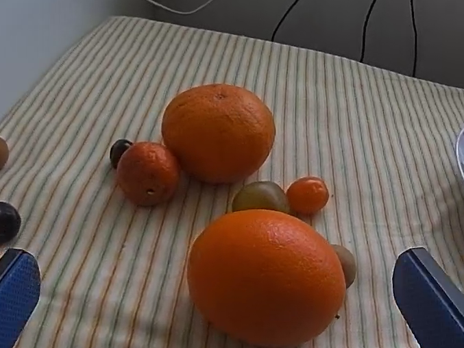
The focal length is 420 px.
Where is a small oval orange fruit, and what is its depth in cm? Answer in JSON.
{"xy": [147, 172], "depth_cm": 24.4}
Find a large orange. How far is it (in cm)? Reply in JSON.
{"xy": [265, 278], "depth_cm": 16.8}
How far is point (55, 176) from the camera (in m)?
0.267
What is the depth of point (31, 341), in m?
0.176
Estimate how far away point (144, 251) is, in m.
0.233
